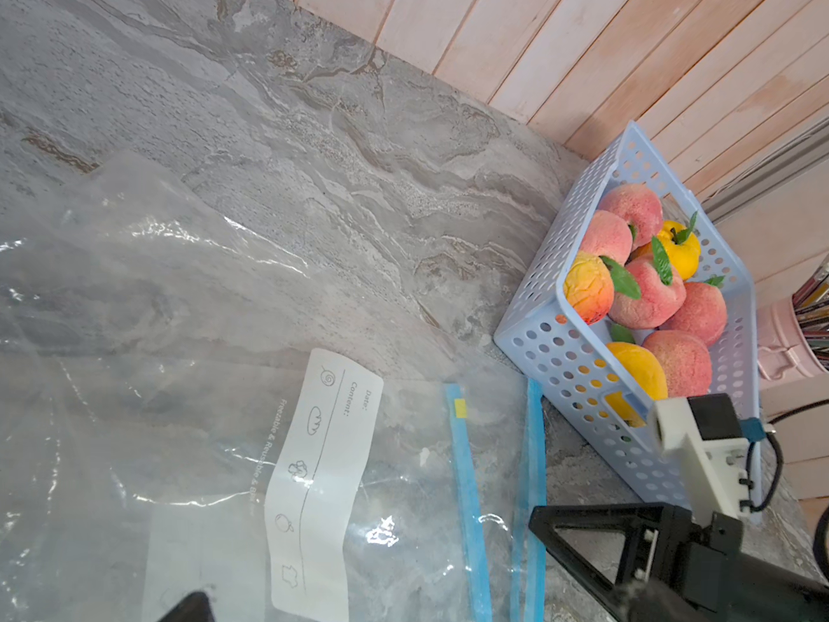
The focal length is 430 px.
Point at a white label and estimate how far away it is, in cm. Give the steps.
Pixel: (324, 454)
Endpoints: (270, 480), (356, 492)
Span in pixels = √((356 - 270)² + (492 - 480)²) = 87 px
True span ≈ 4.9 cm
Depth = focal length × true span / span in pixels = 430 × 4.9 / 87 = 24.2 cm
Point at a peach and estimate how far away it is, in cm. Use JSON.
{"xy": [684, 358], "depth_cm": 40.6}
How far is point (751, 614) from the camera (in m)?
0.202
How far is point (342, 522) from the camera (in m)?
0.246
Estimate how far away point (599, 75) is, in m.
0.476
